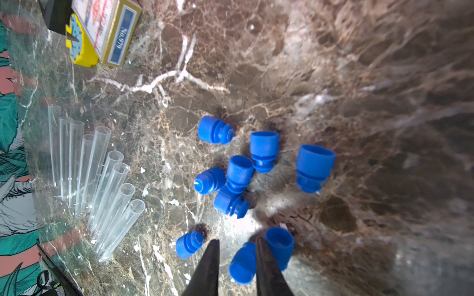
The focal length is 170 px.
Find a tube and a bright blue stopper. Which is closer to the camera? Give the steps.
Tube: at (53, 108), depth ≈ 29.9 cm
Bright blue stopper: at (214, 132), depth ≈ 10.4 cm
Depths: 10.4 < 29.9
Closer: bright blue stopper
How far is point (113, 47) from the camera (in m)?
0.16
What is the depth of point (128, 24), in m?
0.15
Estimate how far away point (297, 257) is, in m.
0.10
